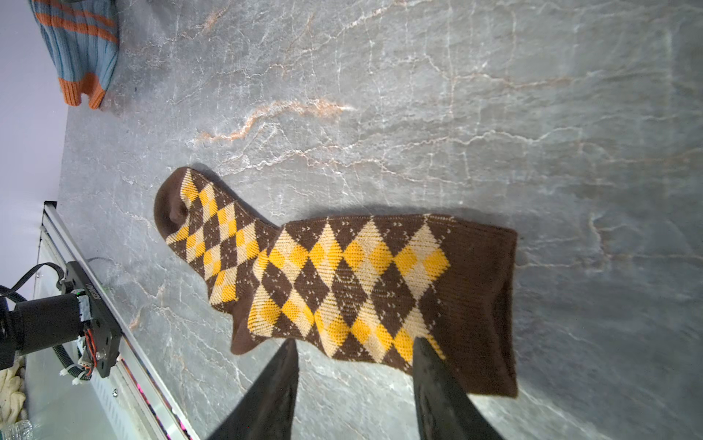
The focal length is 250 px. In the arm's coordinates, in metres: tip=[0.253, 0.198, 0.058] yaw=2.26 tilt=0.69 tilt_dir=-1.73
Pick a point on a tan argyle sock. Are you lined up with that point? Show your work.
Tan argyle sock: pixel (355, 285)
Spot straight below the gripper: (389, 321)
Offset right in the picture ≈ -0.019 m
Offset up in the picture ≈ 0.016 m
Picture right, in the arm's axes = (cos(yaw), sin(yaw)) = (cos(2.26), sin(2.26)) = (-0.636, 0.772)
Picture up, in the arm's axes = (-sin(yaw), cos(yaw)) = (-0.772, -0.636)
Move = offset right · picture right + offset up · picture up = -0.019 · (-0.636, 0.772) + 0.016 · (-0.772, -0.636) = (0.000, -0.025) m
Goal = tip + move = (0.253, 0.198) + (0.000, -0.025) = (0.253, 0.173) m
Length of the move = √(0.000² + (-0.025)²) = 0.025 m
Lined up (within 0.02 m)? 0.025 ≥ 0.02, so no
